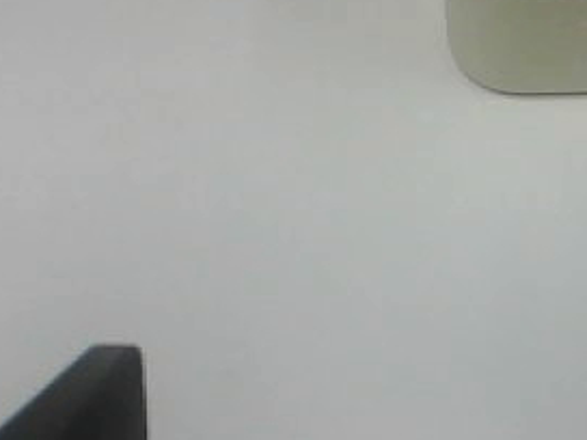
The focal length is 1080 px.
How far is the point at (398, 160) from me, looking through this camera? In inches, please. Around 17.8 inches.
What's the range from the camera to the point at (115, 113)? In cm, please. Around 48.0 centimetres.
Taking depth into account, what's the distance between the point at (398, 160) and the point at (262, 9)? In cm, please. Around 11.3 centimetres.
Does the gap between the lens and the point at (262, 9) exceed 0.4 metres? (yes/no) Yes.
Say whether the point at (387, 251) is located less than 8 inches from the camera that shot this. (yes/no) No.
